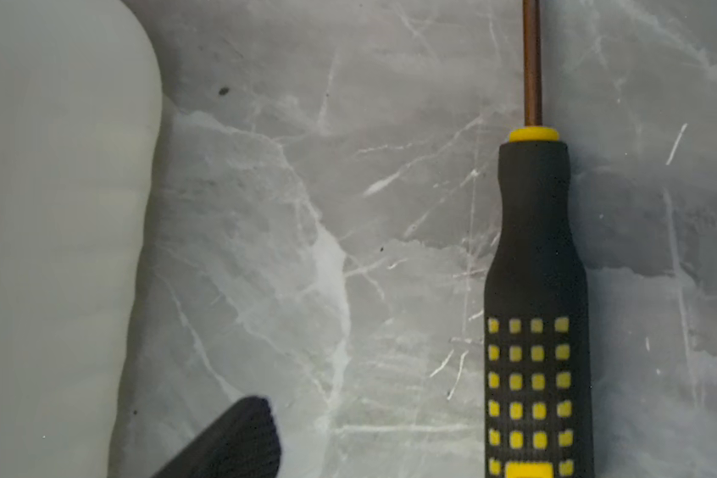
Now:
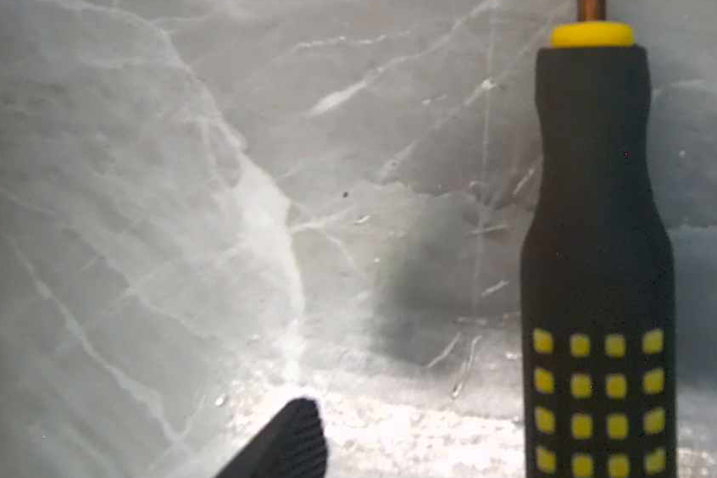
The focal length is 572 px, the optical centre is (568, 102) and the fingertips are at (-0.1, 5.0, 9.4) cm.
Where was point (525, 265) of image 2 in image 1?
[487, 280]
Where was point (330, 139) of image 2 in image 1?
[374, 211]
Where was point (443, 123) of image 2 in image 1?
[446, 199]
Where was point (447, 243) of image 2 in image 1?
[446, 283]
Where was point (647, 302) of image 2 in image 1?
[560, 298]
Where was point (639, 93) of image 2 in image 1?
[562, 170]
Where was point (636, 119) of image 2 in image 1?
[557, 186]
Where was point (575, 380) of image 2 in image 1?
[512, 350]
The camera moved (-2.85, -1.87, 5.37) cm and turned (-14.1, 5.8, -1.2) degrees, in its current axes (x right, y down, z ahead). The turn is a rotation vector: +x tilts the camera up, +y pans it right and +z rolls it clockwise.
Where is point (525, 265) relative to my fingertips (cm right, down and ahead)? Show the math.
Match in image 1: (487, 280)
Lens distortion: small
Corrected for the turn = (487, 280) rotated by (14.1, -5.8, 1.2) degrees = (429, 133)
Shift in y = 133 − 265 = -132 px
Pixels from centre = 133 − 102 = 31 px
Depth = (focal length × move down − pixels from centre × move ahead) ÷ shift = (572 × (-1.87) − 31 × 5.37) ÷ (-132) = (-1069.64 − 166.47) ÷ (-132) = -1236.11 ÷ (-132) = 9.4 cm
Right of the camera ≈ -0.7 cm
Down from the camera ≈ 2.5 cm
From the fingertips = (right, down, depth) − fingertips = (-0.7, 2.5, 9.4) − (-0.1, 5.0, 9.4) = (-0.6, -2.5, 0.0) cm
Is that point where the fingertips would close? no
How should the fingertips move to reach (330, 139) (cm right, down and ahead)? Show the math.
Match in image 1: (374, 211)
Lens distortion: small, but non-square pixels can throw off triangulation
Depth by eye ≈ 10.8 cm
Right of the camera = (x − centre x) × depth ÷ focal length = (330 − 568) × 10.8 ÷ 572 = -4.5 cm
Down from the camera = (y − centre y) × depth ÷ focal length = (139 − 102) × 10.8 ÷ 572 = 0.7 cm
From the fingertips = (right, down, depth) − fingertips = (-4.5, 0.7, 10.8) − (-0.1, 5.0, 9.4) = (-4.4, -4.3, 1.4) cm
Is that point where the fingertips would close? no
